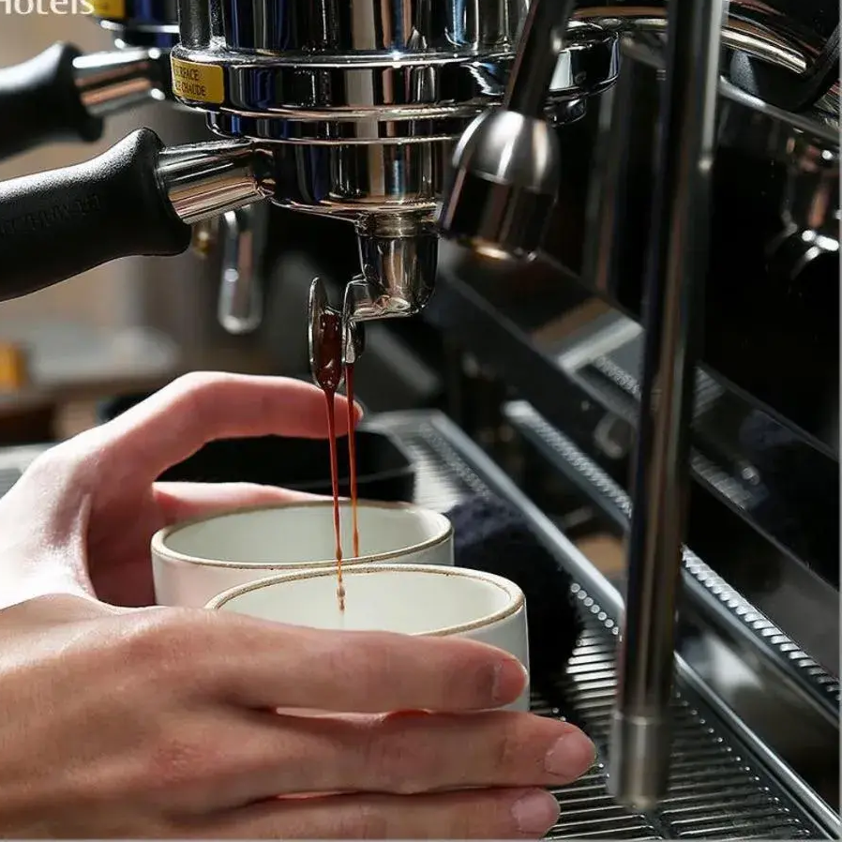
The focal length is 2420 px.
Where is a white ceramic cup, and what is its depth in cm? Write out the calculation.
Location: (395, 605)
Edges: (210, 602), (524, 617)
Size in the image = sqrt((524 - 210)**2 + (617 - 602)**2) = 314 px
True size ~ 7.4 cm
Distance = focal length * true size / size in the image = 2420 * 7.4 / 314 = 57.0 cm
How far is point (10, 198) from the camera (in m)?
0.558
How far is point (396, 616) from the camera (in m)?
0.578
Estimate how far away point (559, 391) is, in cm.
76.0
